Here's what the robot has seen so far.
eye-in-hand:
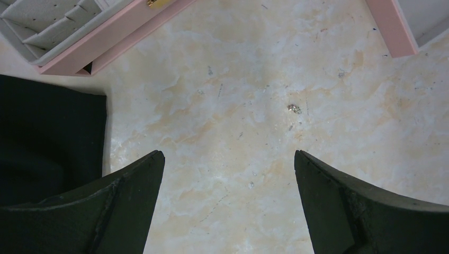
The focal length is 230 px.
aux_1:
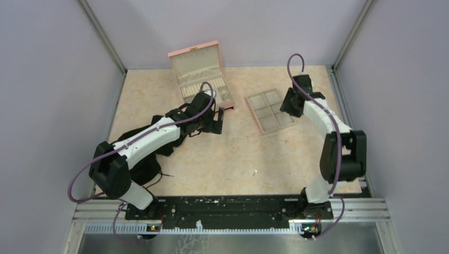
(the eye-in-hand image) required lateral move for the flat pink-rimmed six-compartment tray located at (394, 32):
Right
